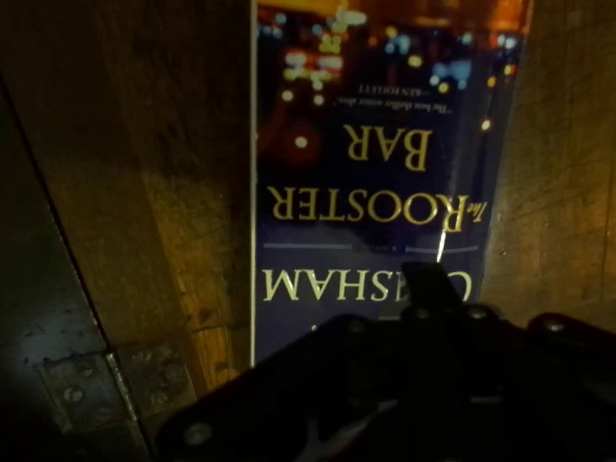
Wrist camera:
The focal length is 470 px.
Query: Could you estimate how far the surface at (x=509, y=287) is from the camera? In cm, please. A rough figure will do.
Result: 25 centimeters
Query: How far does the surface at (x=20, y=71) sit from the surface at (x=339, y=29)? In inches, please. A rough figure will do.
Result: 5 inches
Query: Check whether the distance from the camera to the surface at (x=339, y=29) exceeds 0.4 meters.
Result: no
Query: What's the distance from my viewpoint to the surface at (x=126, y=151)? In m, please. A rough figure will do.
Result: 0.20 meters
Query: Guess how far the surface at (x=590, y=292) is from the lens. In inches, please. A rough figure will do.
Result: 10 inches
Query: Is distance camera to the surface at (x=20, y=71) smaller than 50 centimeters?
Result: yes
